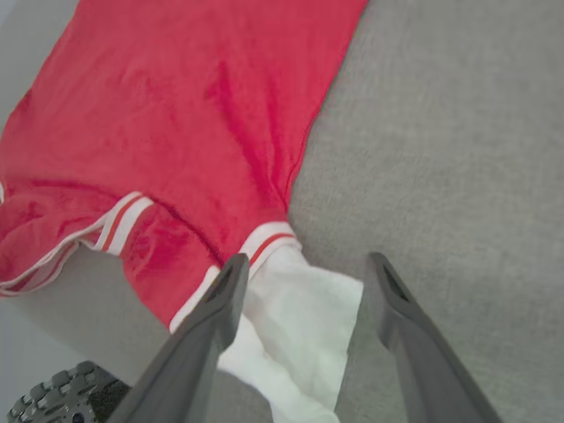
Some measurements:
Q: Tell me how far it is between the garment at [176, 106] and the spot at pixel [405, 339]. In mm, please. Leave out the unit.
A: 238
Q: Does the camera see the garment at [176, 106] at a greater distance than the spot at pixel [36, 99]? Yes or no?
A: no
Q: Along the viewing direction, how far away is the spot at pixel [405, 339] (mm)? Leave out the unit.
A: 69
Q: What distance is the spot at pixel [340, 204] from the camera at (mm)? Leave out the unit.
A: 184
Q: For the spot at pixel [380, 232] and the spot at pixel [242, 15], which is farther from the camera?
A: spot at pixel [242, 15]
